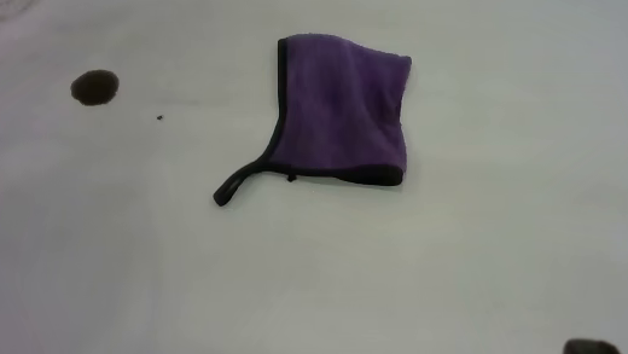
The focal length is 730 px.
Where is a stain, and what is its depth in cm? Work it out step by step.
Location: (94, 88)
Opposite edges: (70, 87), (118, 87)
Apparent size = 118 - 70 = 48 px
Actual size: about 3.7 cm
Depth = focal length * actual size / apparent size = 730 * 3.7 / 48 = 56.3 cm
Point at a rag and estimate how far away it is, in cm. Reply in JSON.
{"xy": [343, 111], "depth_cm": 56.9}
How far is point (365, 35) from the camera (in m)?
0.624
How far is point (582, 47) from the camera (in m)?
0.625
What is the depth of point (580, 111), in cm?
58.8
